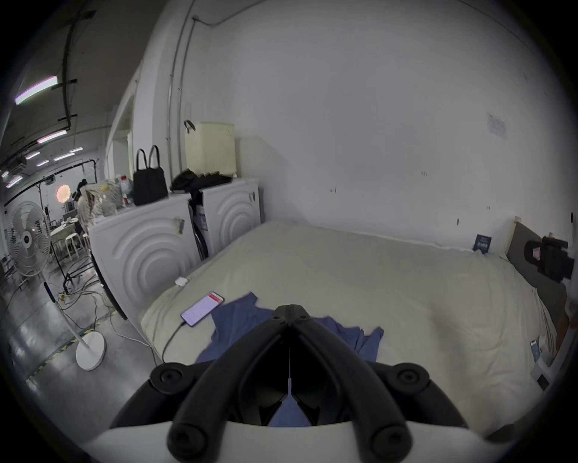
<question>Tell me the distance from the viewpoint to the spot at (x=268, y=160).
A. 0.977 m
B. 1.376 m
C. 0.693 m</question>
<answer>B</answer>
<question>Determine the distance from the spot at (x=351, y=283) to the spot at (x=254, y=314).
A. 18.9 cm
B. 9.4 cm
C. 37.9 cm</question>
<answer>C</answer>
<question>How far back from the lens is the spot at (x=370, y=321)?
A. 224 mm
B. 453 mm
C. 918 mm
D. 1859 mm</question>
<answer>B</answer>
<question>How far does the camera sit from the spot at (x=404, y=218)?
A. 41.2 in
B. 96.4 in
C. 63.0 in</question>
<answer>A</answer>
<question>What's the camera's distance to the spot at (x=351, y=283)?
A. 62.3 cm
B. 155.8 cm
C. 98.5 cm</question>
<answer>A</answer>
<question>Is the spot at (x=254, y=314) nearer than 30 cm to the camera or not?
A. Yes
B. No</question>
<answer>B</answer>
